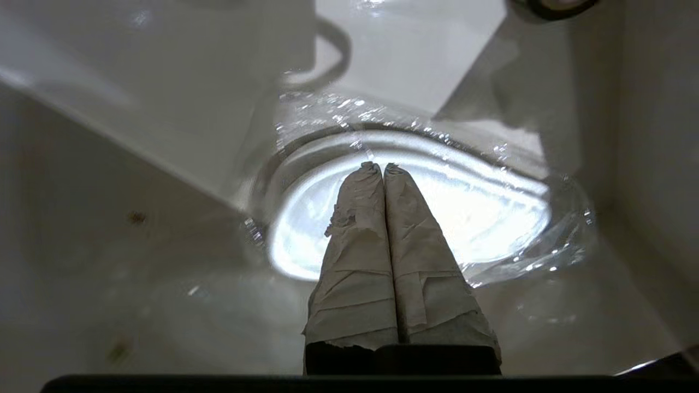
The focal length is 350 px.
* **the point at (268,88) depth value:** 19 centimetres
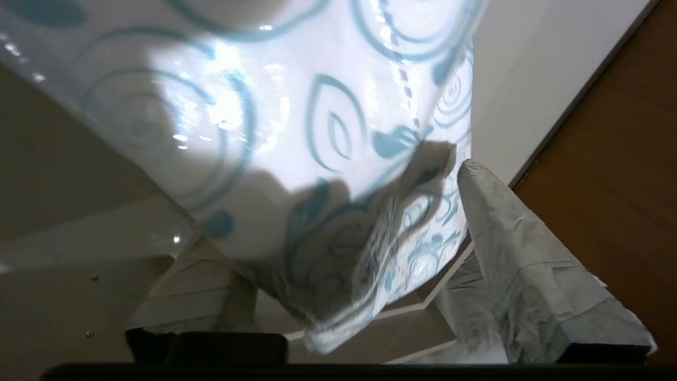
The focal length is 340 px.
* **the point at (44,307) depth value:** 32 centimetres
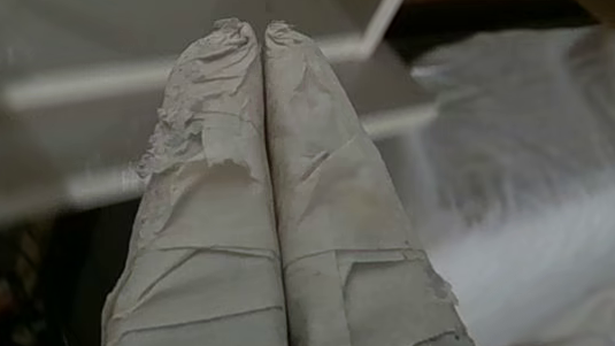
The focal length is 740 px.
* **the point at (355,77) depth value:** 47 centimetres
